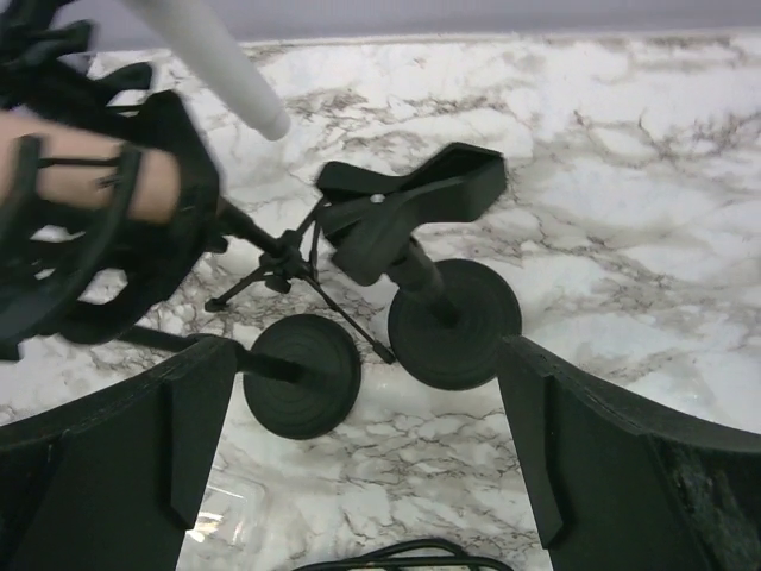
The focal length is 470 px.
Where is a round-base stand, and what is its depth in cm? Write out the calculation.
Pixel: (453, 357)
Edges: (420, 379), (485, 266)
Size in pixels = √((485 - 420)² + (379 - 266)²) = 130 px
Physical size ≈ 10.6 cm
Distance = focal length · physical size / size in pixels = 470 · 10.6 / 130 = 38.3 cm
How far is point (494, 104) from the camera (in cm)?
44.1
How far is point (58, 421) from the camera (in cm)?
8.2
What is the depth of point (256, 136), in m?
0.518
